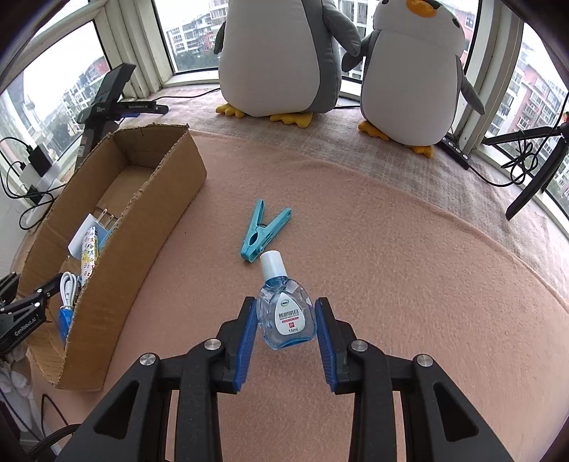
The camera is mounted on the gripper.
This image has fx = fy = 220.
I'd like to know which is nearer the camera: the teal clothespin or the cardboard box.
The teal clothespin
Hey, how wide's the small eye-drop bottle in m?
0.027 meters
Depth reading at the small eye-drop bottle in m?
0.107 meters
